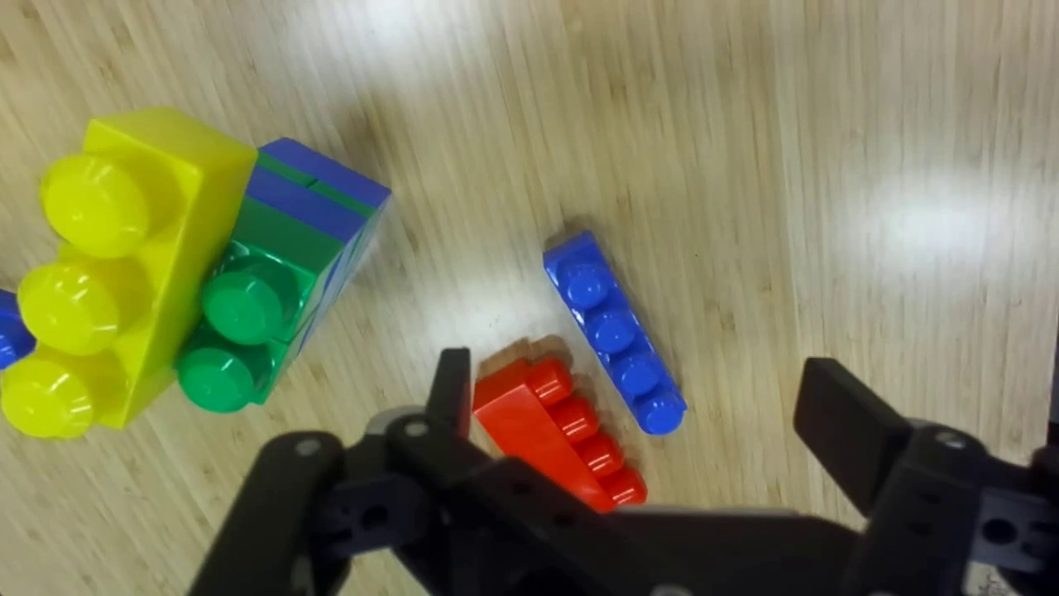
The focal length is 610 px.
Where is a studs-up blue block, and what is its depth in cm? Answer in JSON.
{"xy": [575, 263], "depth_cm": 32.3}
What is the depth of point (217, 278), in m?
0.20
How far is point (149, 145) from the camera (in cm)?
16.4
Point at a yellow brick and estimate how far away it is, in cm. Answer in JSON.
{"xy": [141, 197], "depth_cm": 15.6}
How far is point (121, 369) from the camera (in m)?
0.18
